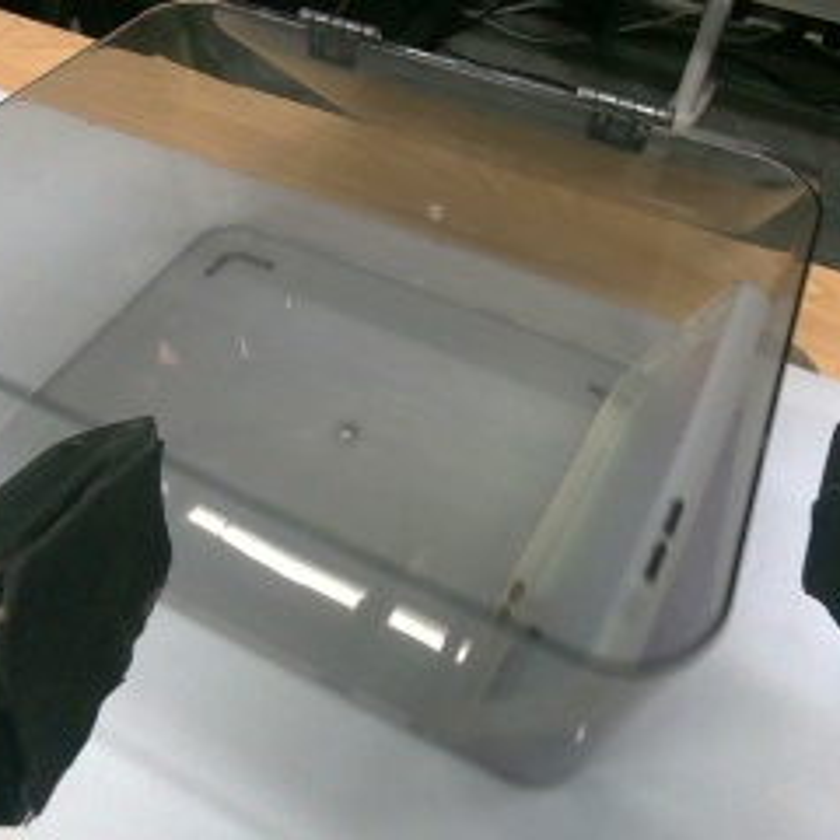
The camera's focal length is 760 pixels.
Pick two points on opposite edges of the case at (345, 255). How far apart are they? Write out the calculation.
True size ≈ 19.5 cm
Edge pixels: (171, 604), (443, 59)
Size in the image = √((443 - 171)² + (604 - 59)²) = 609 px
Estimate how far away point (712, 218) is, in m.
0.244
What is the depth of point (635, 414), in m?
0.283
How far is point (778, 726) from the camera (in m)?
0.219
